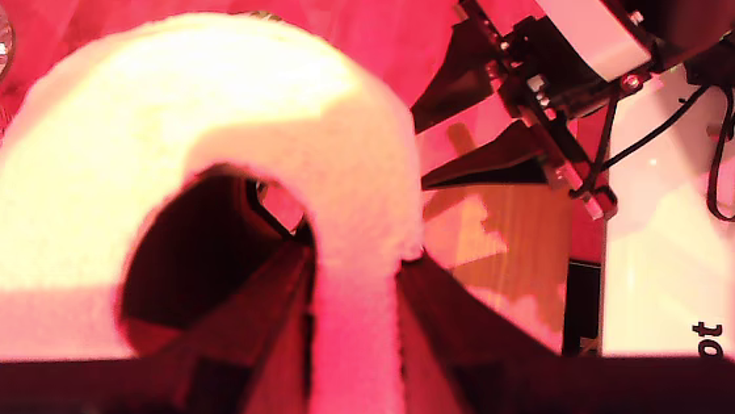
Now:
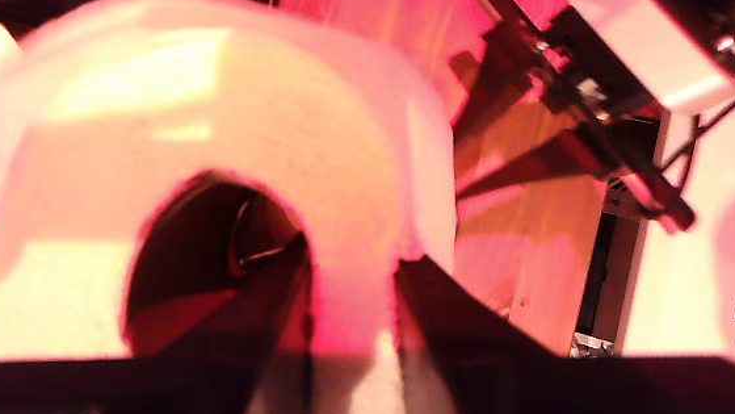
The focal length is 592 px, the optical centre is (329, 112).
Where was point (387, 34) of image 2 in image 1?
hidden
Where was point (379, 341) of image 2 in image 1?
moved
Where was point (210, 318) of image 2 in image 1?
on the gripper
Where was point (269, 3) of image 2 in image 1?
hidden
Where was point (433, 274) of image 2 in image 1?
on the gripper
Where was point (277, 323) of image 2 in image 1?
on the gripper
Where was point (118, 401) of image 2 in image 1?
on the gripper
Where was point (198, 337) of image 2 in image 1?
on the gripper
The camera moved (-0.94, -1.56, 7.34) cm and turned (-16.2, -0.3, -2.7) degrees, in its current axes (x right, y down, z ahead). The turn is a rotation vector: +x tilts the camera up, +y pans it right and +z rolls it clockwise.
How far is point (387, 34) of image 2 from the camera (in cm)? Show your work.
Same point in image 1: hidden, so can't triangulate
Depth by eye: about 45.1 cm
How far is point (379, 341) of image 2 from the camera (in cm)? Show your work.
Same point in image 1: it moved, so can't triangulate
Depth by eye: about 10.4 cm
